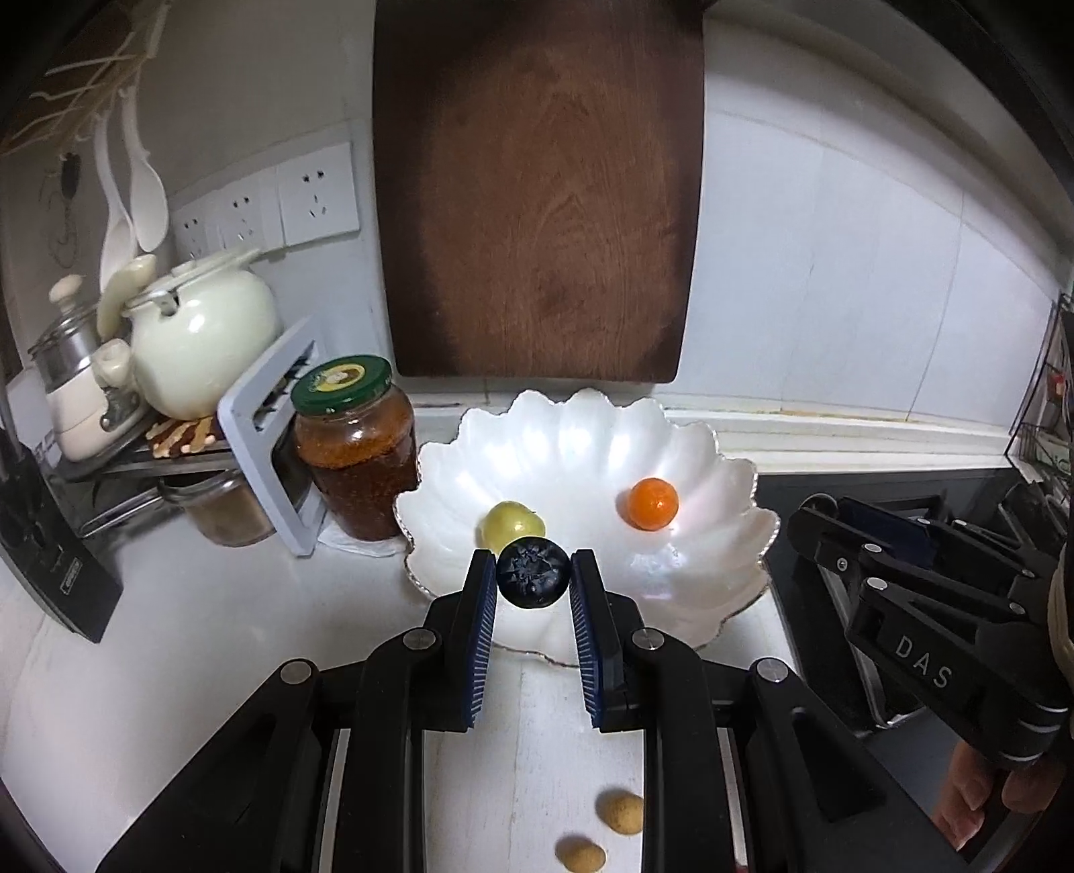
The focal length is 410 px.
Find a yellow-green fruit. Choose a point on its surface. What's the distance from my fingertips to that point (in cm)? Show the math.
Where the fingertips would meet: pixel (531, 563), depth ≈ 13.1 cm
Yellow-green fruit: pixel (509, 520), depth ≈ 29.5 cm
Forward = object depth − fingertip depth = 29.5 − 13.1 = 16.4 cm
Right of the fingertips ≈ -1.7 cm
Down from the fingertips ≈ 1.1 cm
Distance = √(forward² + right² + down²) = √(16.4² + (-1.7)² + 1.1²) = 16.5 cm
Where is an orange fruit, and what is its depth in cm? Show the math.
Pixel: (654, 498)
Edges: (647, 530), (658, 478)
Apparent size = √((658 − 647)² + (530 − 478)²) = 53 px
Physical size ≈ 4.3 cm
Depth = focal length × physical size / apparent size = 410 × 4.3 / 53 = 33.3 cm
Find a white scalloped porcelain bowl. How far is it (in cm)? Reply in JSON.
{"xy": [568, 458], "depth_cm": 40.2}
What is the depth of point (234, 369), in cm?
27.0
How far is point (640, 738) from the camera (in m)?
0.21
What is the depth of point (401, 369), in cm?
37.4
